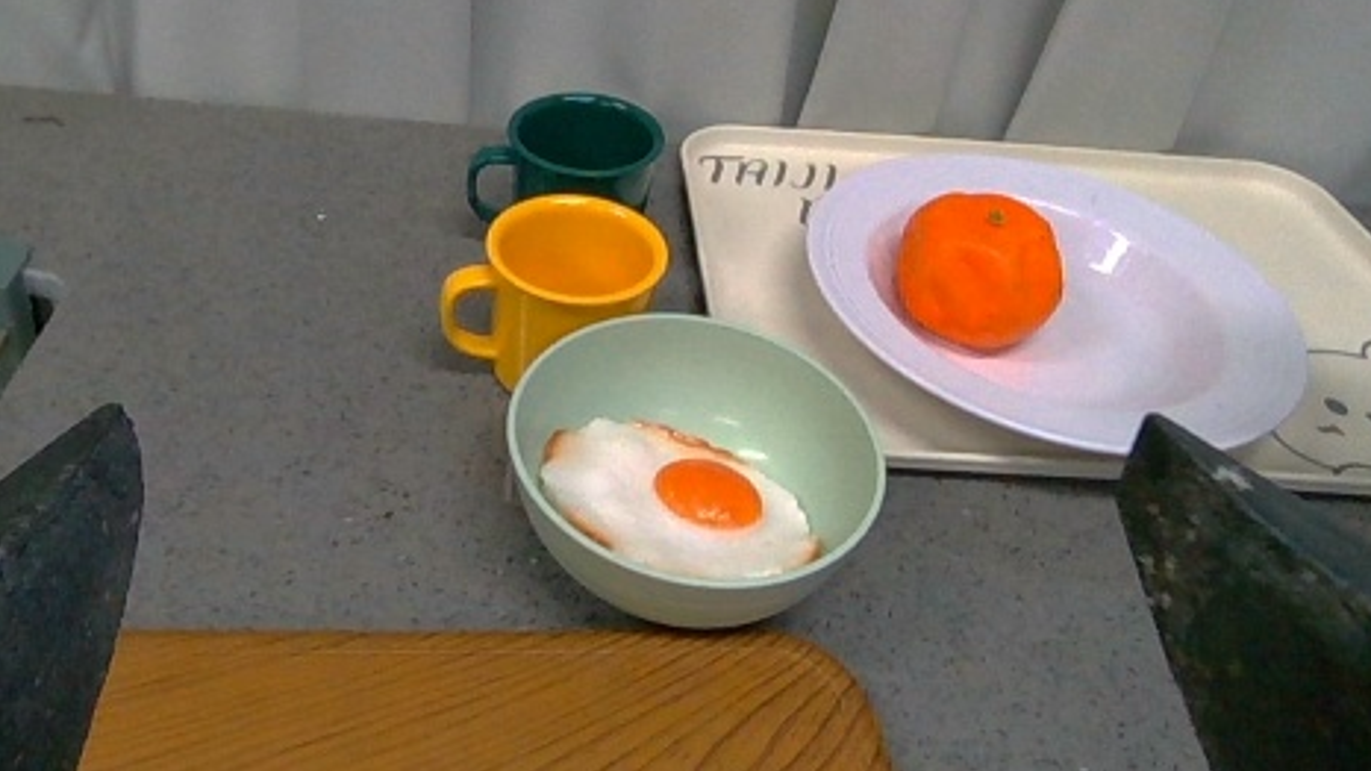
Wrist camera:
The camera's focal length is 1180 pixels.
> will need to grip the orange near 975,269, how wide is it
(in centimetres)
Close to 7.1 cm.
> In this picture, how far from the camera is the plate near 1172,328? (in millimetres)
It's roughly 580 mm from the lens.
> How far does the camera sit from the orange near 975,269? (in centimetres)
Estimated at 52.9 cm.
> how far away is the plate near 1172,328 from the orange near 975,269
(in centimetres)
Somewhere around 13.4 cm.
